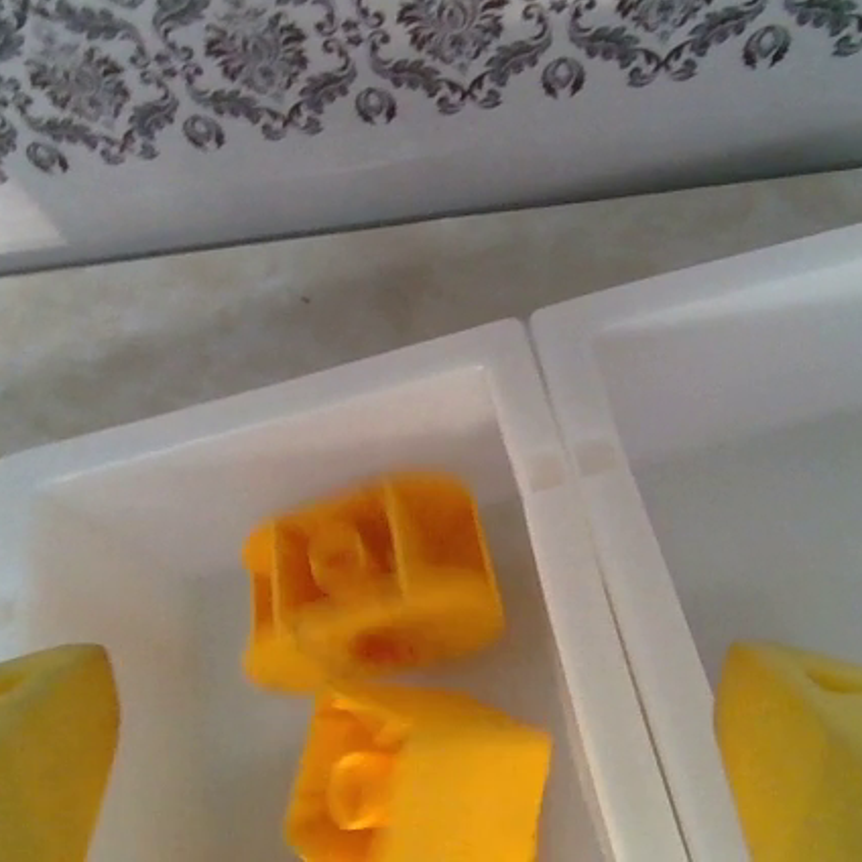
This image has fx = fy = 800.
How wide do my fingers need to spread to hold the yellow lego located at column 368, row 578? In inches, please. Best guess: 2.3 in.
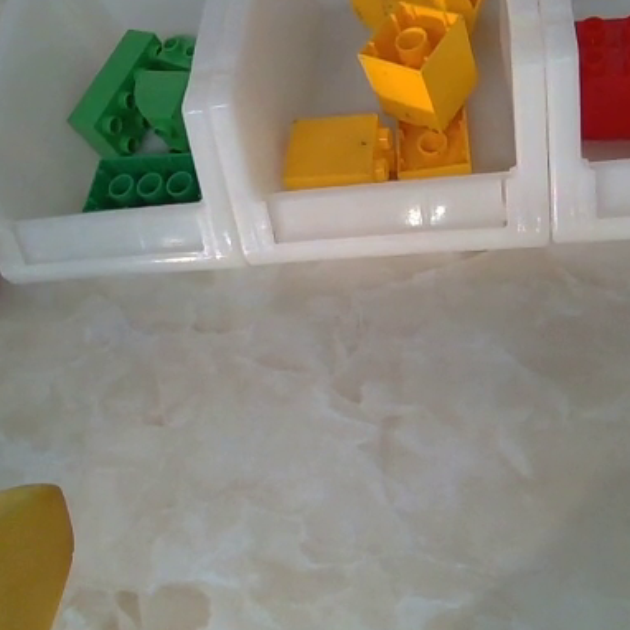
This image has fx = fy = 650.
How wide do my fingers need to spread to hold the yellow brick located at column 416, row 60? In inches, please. Best guess: 1.9 in.
